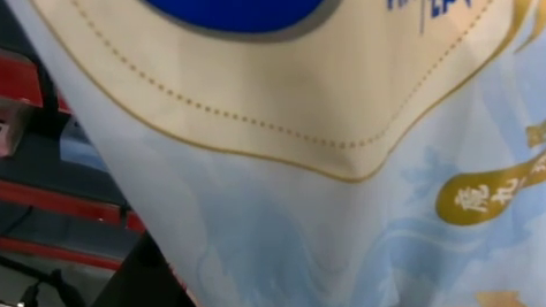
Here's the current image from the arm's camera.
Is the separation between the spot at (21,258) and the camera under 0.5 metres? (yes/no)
no
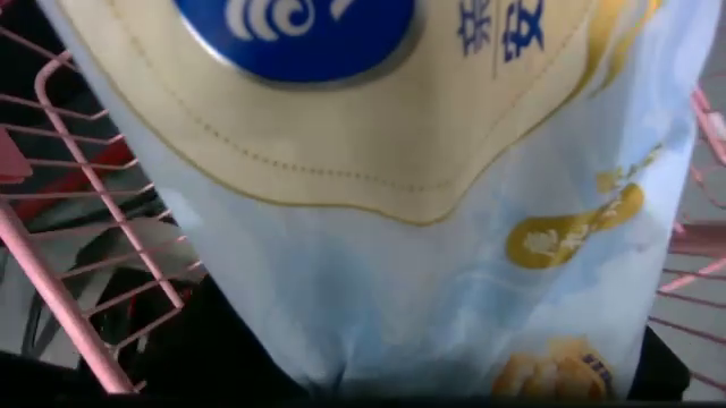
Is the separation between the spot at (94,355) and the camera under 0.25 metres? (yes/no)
yes
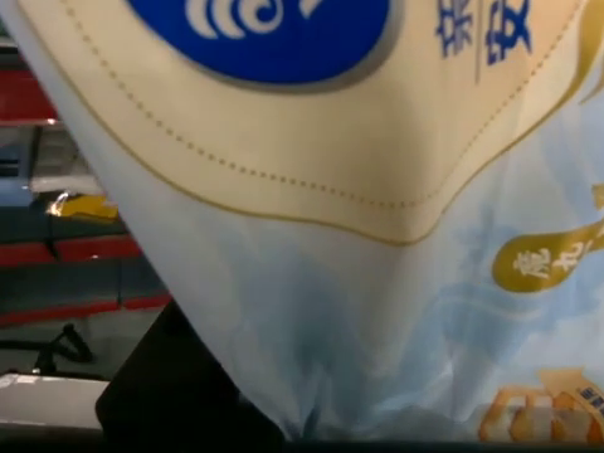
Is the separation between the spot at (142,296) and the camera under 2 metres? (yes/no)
yes
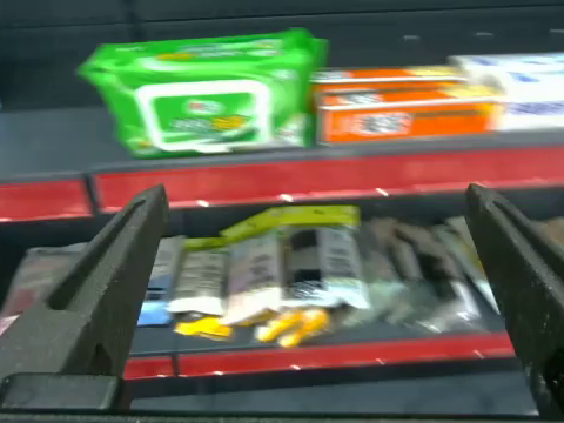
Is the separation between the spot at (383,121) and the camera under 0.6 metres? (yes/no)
yes
